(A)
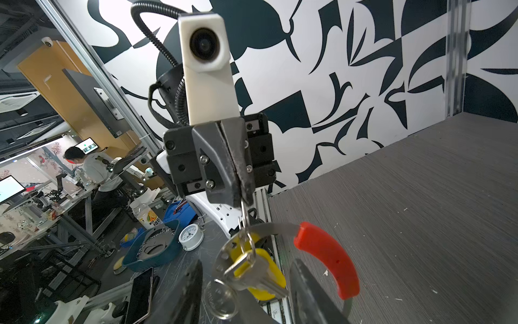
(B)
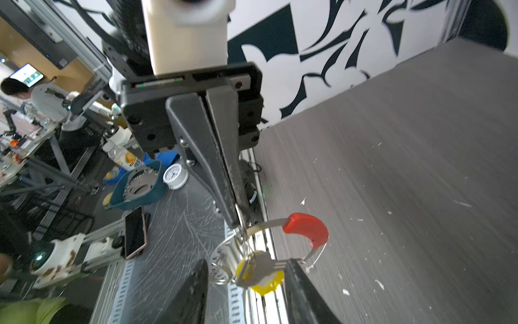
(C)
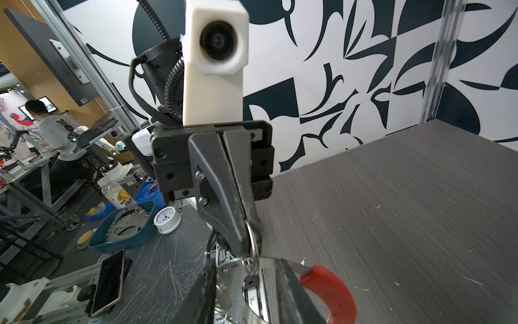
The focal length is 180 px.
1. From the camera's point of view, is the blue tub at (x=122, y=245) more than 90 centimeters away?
No
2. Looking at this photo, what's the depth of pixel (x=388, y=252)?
39.4 centimeters
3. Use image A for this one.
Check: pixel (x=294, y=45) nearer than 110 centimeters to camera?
Yes
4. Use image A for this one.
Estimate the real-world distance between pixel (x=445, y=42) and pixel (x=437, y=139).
29.0 centimeters
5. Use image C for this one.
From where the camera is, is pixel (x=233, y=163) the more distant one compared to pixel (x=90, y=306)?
No
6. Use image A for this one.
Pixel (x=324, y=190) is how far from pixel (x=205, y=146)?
56.9 centimeters
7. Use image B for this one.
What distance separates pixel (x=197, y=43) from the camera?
10.8 centimeters
